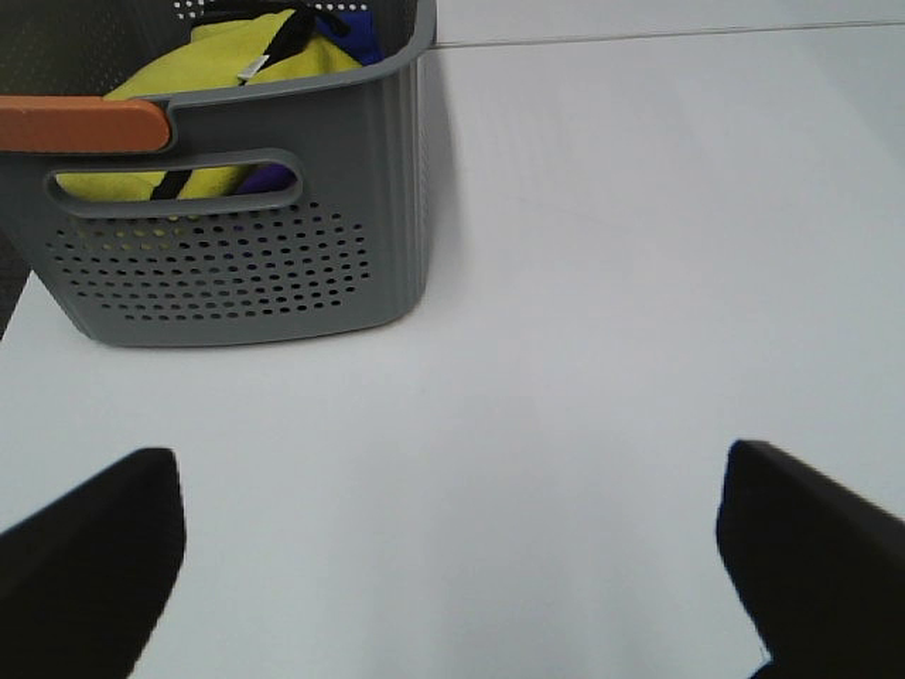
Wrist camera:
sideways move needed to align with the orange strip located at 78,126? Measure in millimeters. From here, 146 millimeters to the left.
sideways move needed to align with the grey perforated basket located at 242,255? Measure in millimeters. From here, 104 millimeters to the left.
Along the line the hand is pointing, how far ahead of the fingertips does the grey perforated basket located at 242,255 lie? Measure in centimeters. 25.0 centimeters along the approach axis.
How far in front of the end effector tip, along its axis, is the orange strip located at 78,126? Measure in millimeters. Approximately 191 millimeters.
